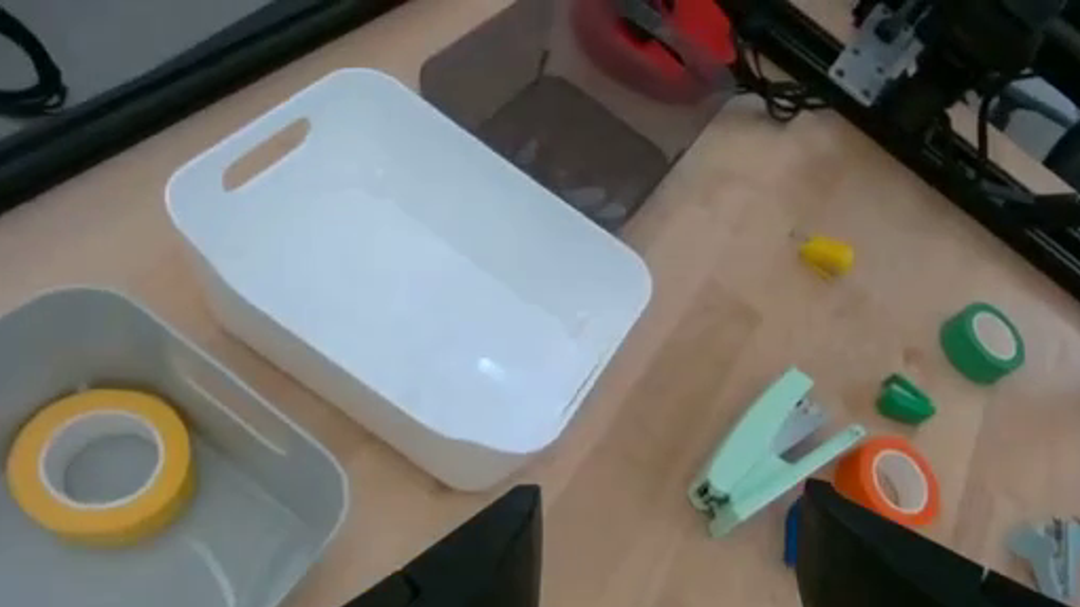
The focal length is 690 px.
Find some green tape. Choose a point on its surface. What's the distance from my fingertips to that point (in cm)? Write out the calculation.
Where the fingertips would meet: at (662, 508), depth: about 11.0 cm
Green tape: at (981, 337), depth: about 52.8 cm
Forward = object depth - fingertip depth = 52.8 - 11.0 = 41.8 cm
Right of the fingertips: about 28.7 cm
Down from the fingertips: about -5.9 cm
Distance = sqrt(forward^2 + right^2 + down^2) = sqrt(41.8^2 + 28.7^2 + (-5.9)^2) = 51.0 cm
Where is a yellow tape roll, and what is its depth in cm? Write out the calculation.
Location: (102, 413)
Edge pixels: (100, 390), (100, 544)
Span in pixels = 544 - 390 = 154 px
True span: about 6.4 cm
Distance from the camera = focal length * true span / span in pixels = 690 * 6.4 / 154 = 28.7 cm
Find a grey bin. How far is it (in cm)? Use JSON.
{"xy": [24, 593], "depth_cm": 26.5}
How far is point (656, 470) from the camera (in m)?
0.40
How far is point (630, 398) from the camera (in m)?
0.41
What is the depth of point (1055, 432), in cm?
54.7
